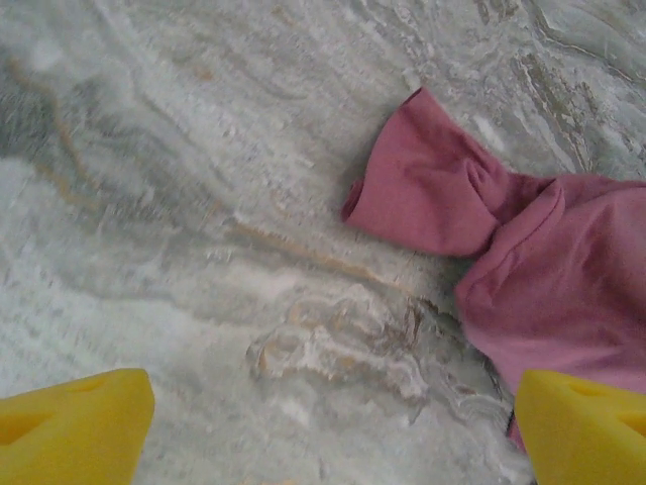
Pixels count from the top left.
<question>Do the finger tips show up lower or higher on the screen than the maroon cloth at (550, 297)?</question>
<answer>Lower.</answer>
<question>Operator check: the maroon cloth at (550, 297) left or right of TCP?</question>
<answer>Right.</answer>
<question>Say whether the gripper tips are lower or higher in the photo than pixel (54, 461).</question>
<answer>Higher.</answer>
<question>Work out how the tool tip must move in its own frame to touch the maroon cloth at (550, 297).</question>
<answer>Right 5.3 in, down 2.5 in, forward 5.4 in.</answer>
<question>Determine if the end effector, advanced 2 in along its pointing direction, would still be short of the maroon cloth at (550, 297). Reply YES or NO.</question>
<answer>YES</answer>
